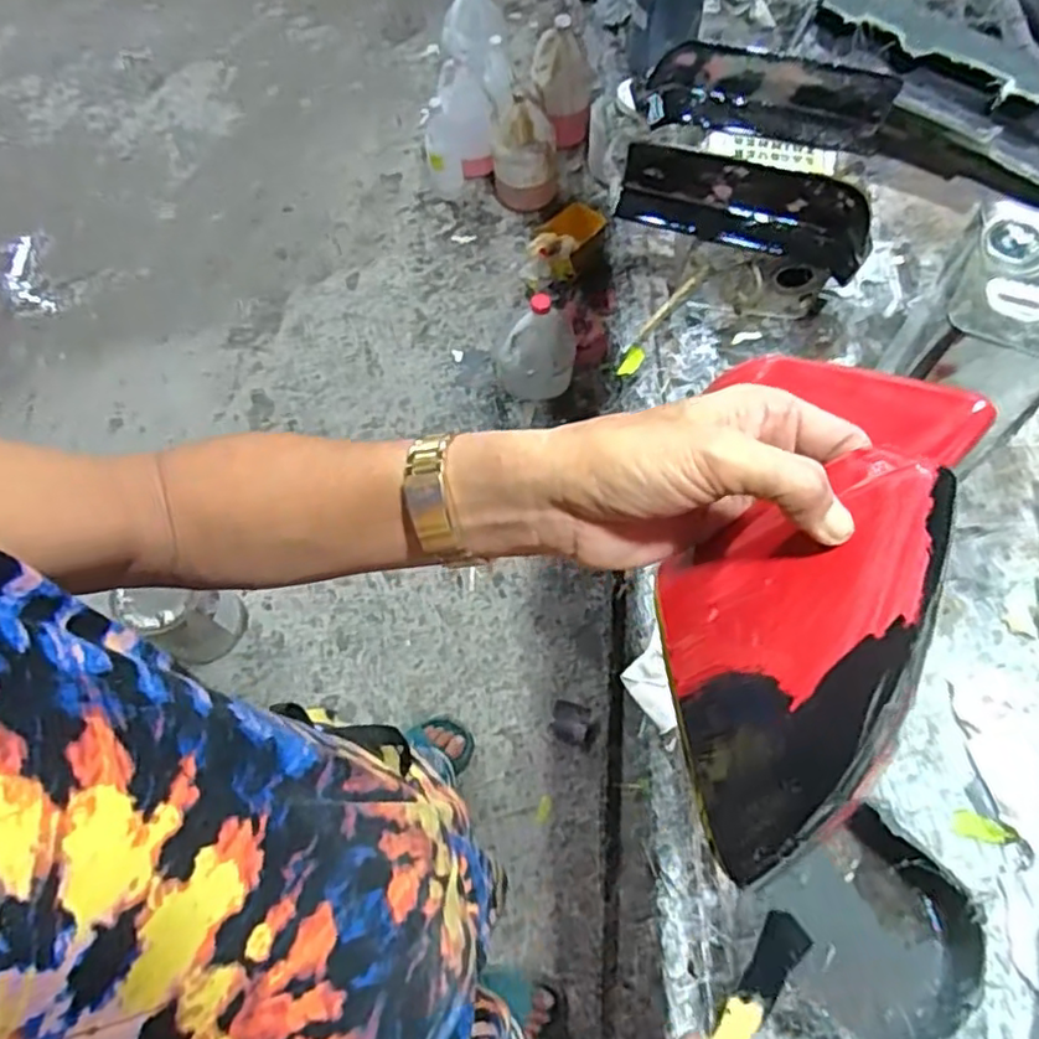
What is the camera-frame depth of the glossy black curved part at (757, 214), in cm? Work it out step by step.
Opposite edges: (624, 167), (868, 239)
Actual size across the view ≈ 26.8 cm
Size in the image = √((868 − 624)² + (239 − 167)²) = 254 px
Focal length ≈ 770 px
Depth = focal length × actual size ÷ size in the image = 770 × 26.8 ÷ 254 = 81.2 cm
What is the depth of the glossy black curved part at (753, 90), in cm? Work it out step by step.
Opposite edges: (644, 80), (889, 115)
Actual size across the view ≈ 27.8 cm
Size in the image = √((889 − 644)² + (115 − 80)²) = 247 px
Depth = focal length × actual size ÷ size in the image = 770 × 27.8 ÷ 247 = 86.7 cm
